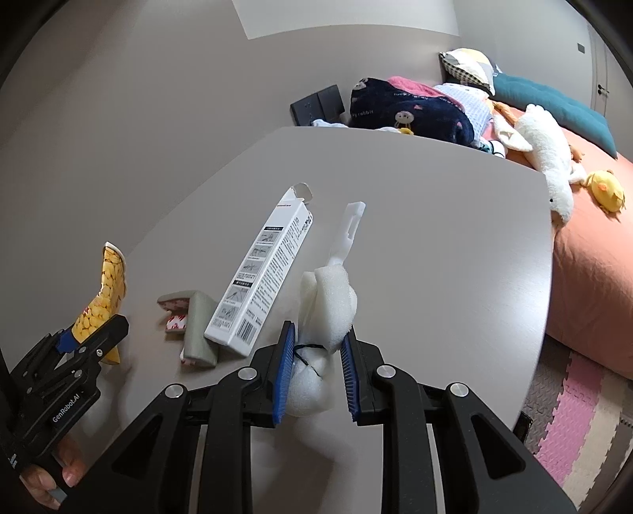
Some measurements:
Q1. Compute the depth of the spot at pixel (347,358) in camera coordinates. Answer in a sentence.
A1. It's roughly 9.0 centimeters from the lens.

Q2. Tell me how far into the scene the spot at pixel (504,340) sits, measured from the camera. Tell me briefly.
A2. Somewhere near 12.1 centimeters.

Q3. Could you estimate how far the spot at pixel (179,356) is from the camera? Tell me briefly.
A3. Maybe 17.9 centimeters.

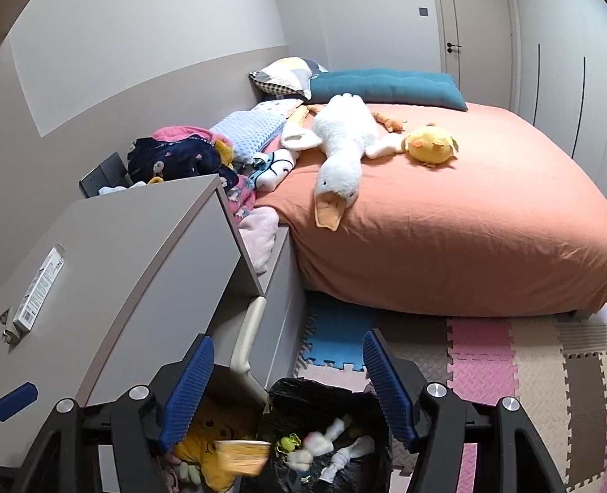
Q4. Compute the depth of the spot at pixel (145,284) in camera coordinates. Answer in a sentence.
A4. It's roughly 28.1 centimeters from the lens.

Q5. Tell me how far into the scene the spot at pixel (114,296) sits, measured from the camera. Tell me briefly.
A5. Somewhere near 25.7 centimeters.

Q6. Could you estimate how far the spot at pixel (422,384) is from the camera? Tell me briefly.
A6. Maybe 7.9 centimeters.

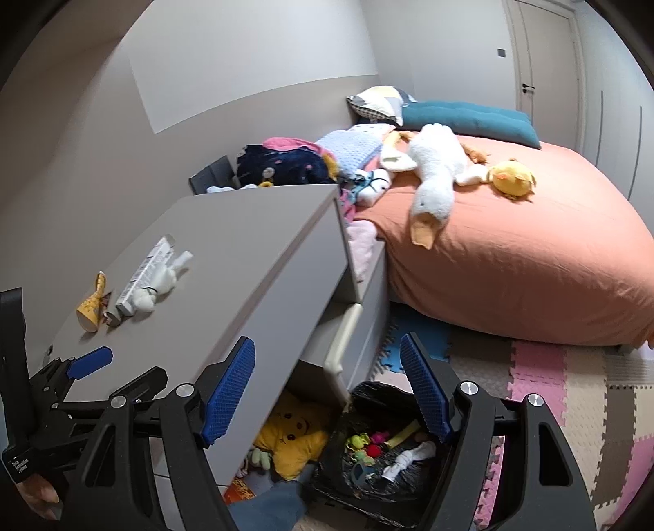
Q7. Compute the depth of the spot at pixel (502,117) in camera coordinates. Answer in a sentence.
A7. It's roughly 120.2 centimeters from the lens.

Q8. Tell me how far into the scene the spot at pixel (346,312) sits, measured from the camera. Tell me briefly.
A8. Somewhere near 61.2 centimeters.

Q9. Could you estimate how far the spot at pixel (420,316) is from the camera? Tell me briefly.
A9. Maybe 103.1 centimeters.

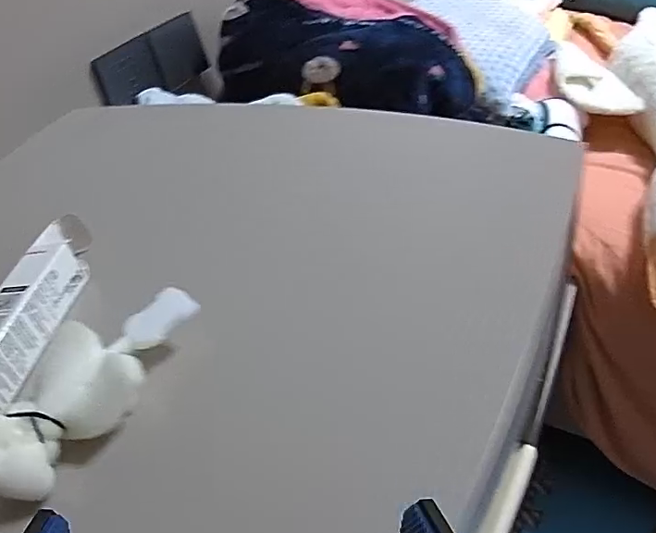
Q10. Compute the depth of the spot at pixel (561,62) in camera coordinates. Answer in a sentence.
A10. It's roughly 91.2 centimeters from the lens.

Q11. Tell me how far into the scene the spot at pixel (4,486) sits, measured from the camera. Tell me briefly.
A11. Somewhere near 17.3 centimeters.

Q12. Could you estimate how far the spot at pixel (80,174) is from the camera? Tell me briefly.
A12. Maybe 41.2 centimeters.

